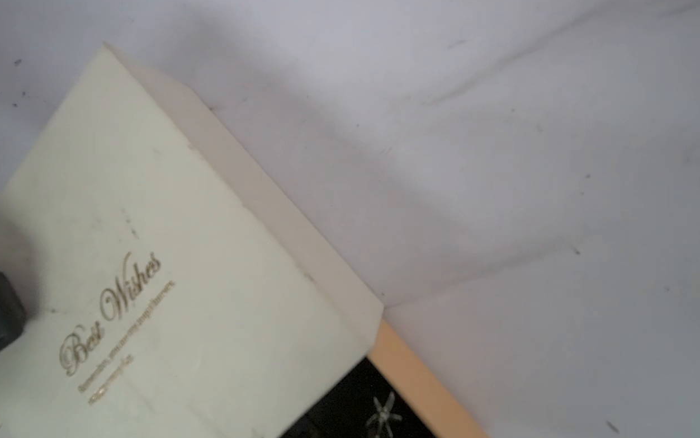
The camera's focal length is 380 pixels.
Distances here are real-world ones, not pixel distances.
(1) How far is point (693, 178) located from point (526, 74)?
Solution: 4.9 centimeters
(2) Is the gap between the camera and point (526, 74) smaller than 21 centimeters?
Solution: yes
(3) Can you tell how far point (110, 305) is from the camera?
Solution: 9.0 centimeters
